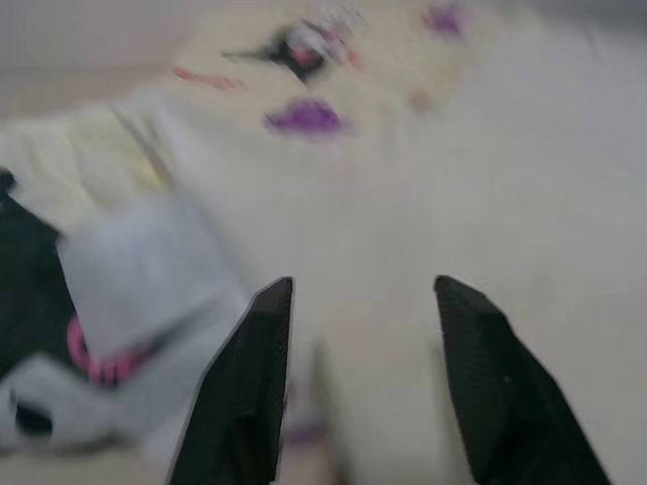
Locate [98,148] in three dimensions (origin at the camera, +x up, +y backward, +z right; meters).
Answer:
(0.054, -0.249, -0.135)

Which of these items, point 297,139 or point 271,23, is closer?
point 297,139

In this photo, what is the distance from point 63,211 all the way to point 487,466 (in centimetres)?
23.9

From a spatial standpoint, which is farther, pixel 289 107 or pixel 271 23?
pixel 271 23

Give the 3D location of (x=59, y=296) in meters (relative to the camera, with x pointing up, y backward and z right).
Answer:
(-0.028, -0.193, -0.123)

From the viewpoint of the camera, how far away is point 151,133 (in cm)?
23.2

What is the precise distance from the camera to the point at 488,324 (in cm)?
8.2

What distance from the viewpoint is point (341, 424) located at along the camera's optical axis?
176 mm

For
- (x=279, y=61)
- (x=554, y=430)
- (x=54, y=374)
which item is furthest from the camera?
(x=279, y=61)

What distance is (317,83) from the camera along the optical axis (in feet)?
1.910

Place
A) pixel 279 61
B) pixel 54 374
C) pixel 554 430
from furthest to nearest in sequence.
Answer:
pixel 279 61
pixel 54 374
pixel 554 430

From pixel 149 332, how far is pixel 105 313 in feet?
0.073

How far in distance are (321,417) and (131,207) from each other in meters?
0.134

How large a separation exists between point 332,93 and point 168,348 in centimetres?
44.2

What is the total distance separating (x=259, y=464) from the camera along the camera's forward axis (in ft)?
0.232

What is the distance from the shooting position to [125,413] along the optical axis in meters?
0.183

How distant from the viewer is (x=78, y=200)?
232 mm

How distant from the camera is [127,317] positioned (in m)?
0.190

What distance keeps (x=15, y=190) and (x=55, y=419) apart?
0.461 ft

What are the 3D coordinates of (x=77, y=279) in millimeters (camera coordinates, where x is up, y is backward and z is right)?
(-19, -185, -110)

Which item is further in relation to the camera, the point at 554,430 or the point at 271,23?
the point at 271,23

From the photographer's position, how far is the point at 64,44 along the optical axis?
86.2cm

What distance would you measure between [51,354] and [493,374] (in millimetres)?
191
